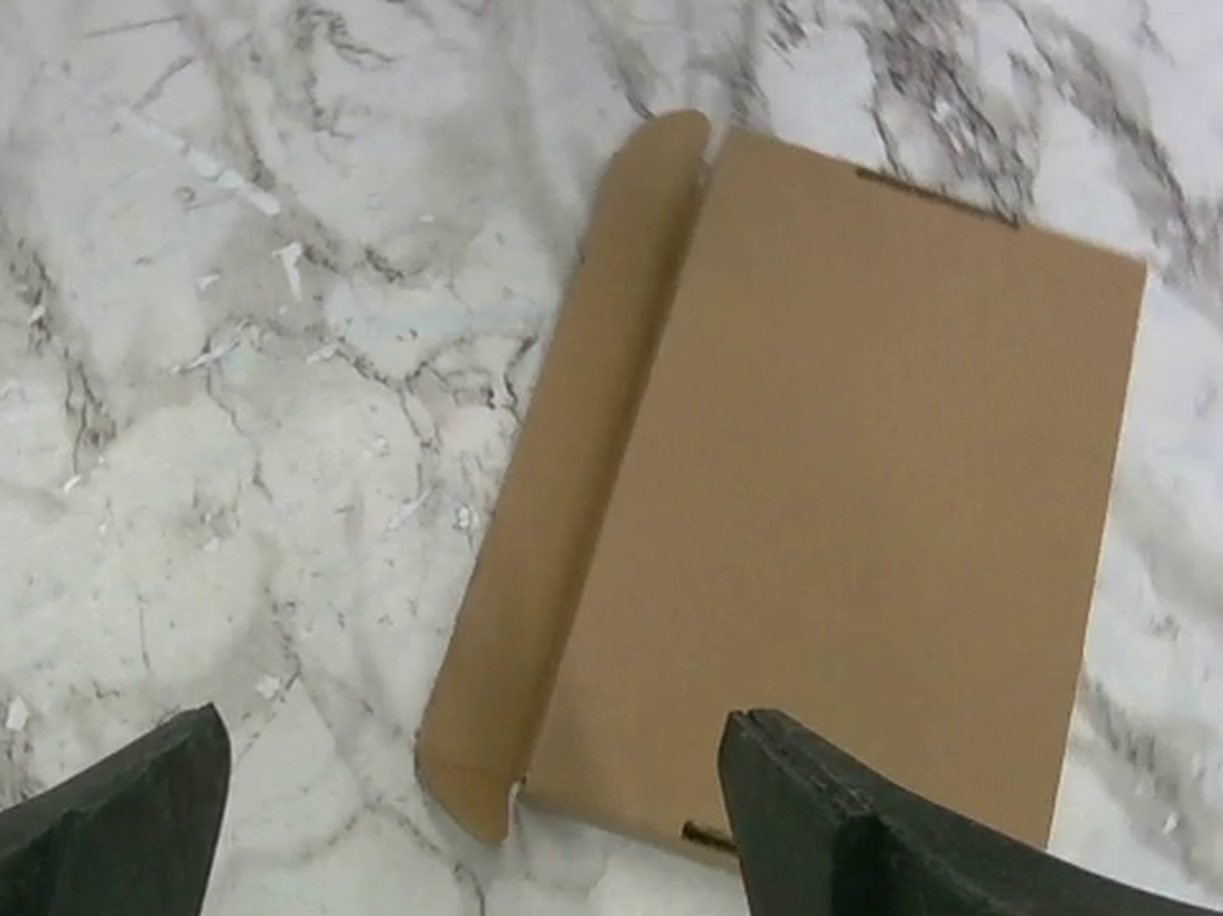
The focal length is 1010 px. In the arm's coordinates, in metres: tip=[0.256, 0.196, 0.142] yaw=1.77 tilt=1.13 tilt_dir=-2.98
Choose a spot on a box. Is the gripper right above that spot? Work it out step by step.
Box: at (807, 484)
Going straight down, the gripper lands at: (456, 787)
Offset right in the image ≈ 0.092 m
Offset up in the image ≈ 0.076 m
Image right, in the arm's axes = (cos(yaw), sin(yaw)) = (cos(1.77), sin(1.77)) = (-0.198, 0.980)
Image up, in the arm's axes = (-sin(yaw), cos(yaw)) = (-0.980, -0.198)
Move = offset right × image right + offset up × image up = 0.092 × (-0.198, 0.980) + 0.076 × (-0.980, -0.198) = (-0.093, 0.075) m
Goal = tip + move = (0.256, 0.196) + (-0.093, 0.075) = (0.163, 0.271) m
Length of the move = √((-0.093)² + 0.075²) = 0.119 m
Lined up (within 0.02 m)? 0.119 ≥ 0.02, so no
